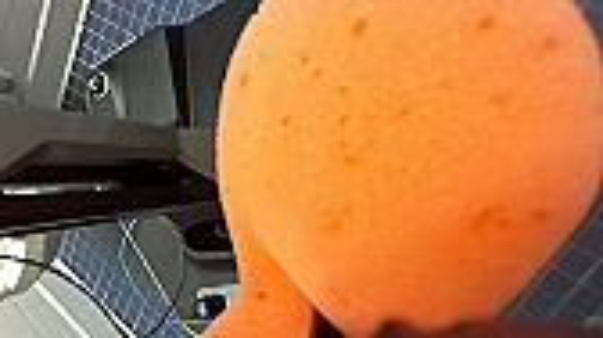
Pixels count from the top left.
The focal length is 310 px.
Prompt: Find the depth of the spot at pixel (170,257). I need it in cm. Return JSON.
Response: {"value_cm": 52.3}

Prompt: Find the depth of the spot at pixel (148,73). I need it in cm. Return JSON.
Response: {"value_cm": 55.9}

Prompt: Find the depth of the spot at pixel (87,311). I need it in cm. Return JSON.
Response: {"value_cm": 101.9}

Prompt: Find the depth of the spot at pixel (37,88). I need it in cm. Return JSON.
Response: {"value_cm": 100.1}

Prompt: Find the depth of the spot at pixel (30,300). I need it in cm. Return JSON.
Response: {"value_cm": 97.4}

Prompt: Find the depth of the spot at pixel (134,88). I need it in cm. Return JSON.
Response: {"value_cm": 57.2}

